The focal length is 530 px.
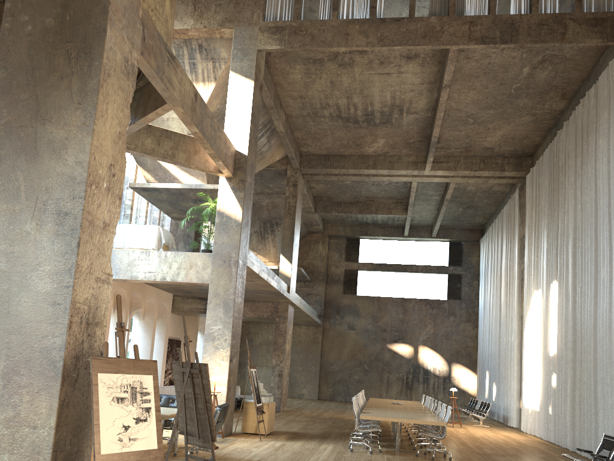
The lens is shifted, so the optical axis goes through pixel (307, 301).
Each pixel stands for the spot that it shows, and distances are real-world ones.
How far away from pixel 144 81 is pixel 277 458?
6.96 m

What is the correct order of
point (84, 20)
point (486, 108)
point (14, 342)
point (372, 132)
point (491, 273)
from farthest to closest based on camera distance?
point (491, 273) > point (372, 132) > point (486, 108) > point (84, 20) > point (14, 342)

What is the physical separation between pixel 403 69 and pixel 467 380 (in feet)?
56.8

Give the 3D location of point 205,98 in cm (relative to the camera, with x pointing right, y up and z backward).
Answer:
(-260, 522, -1356)

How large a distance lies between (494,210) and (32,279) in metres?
22.8

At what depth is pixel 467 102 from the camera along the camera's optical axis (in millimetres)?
14941

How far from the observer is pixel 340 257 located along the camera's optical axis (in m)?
28.4

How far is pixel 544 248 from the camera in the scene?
15.7 metres

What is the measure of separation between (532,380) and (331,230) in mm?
14723

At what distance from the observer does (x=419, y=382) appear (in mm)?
26935

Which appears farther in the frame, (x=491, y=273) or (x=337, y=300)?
(x=337, y=300)

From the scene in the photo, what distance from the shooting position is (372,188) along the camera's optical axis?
22.5 metres

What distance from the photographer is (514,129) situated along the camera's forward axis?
1633 cm

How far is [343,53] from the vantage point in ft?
42.8

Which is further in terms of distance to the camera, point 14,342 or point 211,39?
point 211,39

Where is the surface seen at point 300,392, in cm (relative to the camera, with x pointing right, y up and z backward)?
(-33, -473, -2739)

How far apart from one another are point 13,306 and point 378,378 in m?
23.8

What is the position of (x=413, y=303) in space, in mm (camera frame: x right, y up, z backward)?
(5559, -83, -27522)

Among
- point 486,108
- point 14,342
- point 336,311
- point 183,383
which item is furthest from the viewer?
point 336,311

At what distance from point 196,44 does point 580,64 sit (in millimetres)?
9385

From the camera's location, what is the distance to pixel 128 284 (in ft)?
50.7

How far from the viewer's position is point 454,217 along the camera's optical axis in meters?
25.7
